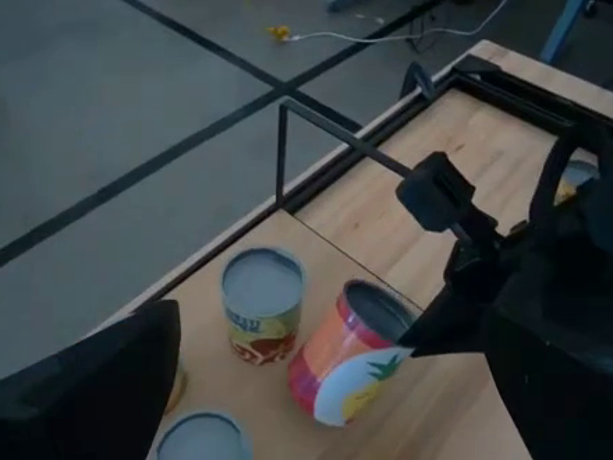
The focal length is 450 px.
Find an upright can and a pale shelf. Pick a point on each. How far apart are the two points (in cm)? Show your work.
Upright can: at (264, 308), depth ≈ 33.1 cm
Pale shelf: at (269, 411), depth ≈ 35.9 cm
Difference in the image plane ≈ 8.6 cm
Depth difference = 35.9 - 33.1 = 2.8 cm
Total distance = sqrt(difference in the image plane^2 + depth difference^2) = sqrt(8.6^2 + 2.8^2) = 9.0 cm
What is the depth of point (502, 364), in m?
0.099
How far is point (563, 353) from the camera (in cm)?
7.9
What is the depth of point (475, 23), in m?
2.654
